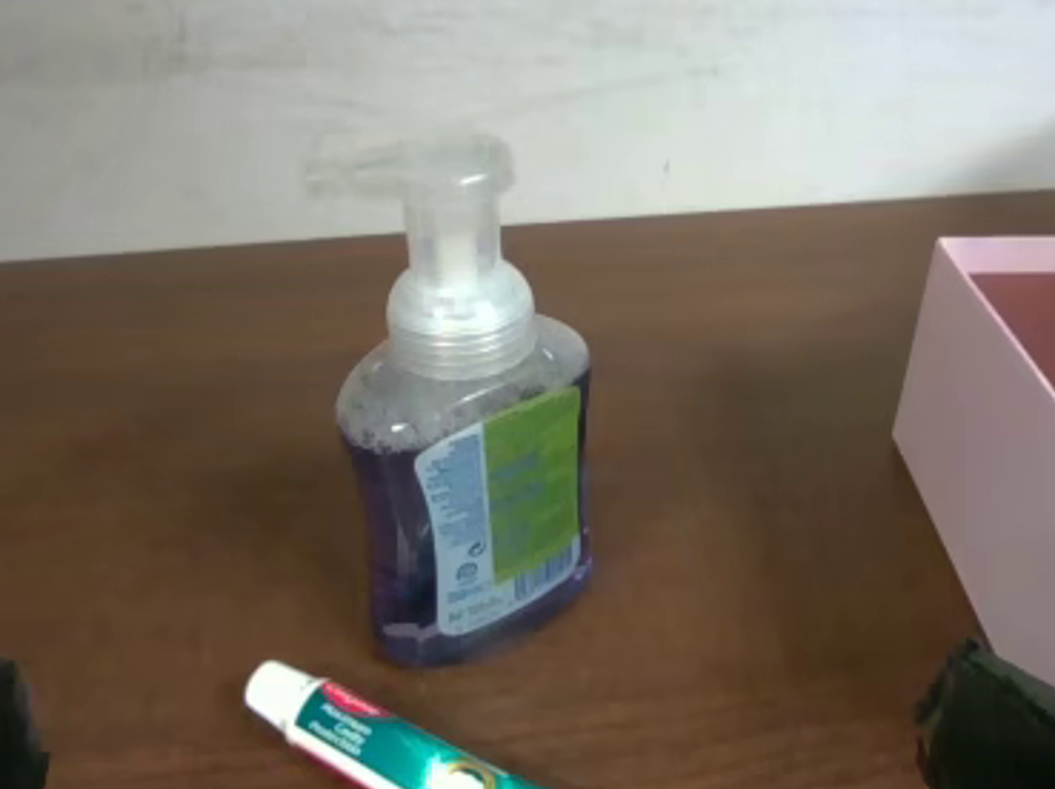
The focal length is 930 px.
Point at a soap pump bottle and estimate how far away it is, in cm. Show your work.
Pixel: (467, 393)
Edges: (337, 418), (588, 376)
Size in pixels = √((588 − 337)² + (418 − 376)²) = 254 px
True size ≈ 7.3 cm
Distance = focal length × true size / size in pixels = 930 × 7.3 / 254 = 26.7 cm
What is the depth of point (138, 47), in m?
0.55
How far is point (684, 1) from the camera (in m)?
0.55
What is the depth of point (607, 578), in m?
0.34
